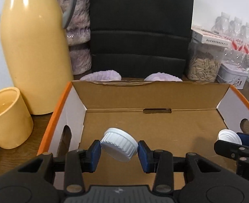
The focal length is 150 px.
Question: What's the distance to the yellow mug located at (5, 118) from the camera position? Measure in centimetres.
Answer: about 18.0cm

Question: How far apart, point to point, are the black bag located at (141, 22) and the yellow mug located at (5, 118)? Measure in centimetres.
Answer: about 34.8cm

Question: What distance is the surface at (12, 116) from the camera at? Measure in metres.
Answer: about 0.191m

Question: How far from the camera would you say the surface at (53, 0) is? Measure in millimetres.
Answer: about 207mm

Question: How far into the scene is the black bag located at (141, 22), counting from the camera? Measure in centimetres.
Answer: about 33.1cm

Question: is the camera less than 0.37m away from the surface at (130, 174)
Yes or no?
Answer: yes

